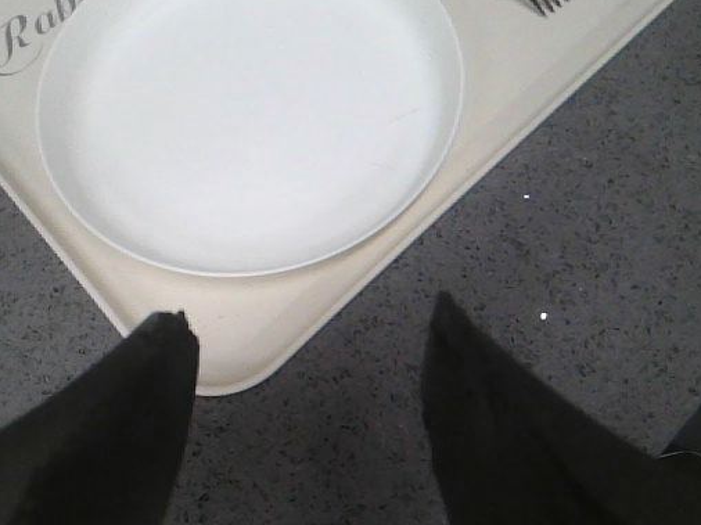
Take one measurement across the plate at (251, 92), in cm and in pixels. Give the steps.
Physical size ≈ 18.2 cm
Opposite edges: (39, 98), (462, 98)
Size in pixels = 462 − 39 = 423 px
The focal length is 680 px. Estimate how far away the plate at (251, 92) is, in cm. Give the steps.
Distance = focal length × physical size / size in pixels = 680 × 18.2 / 423 = 29.3 cm
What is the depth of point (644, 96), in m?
0.30
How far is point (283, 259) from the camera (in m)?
0.27
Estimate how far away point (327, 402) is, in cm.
25.0
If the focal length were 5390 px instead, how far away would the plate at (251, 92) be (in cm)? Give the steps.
Distance = focal length × physical size / size in pixels = 5390 × 18.2 / 423 = 231.9 cm
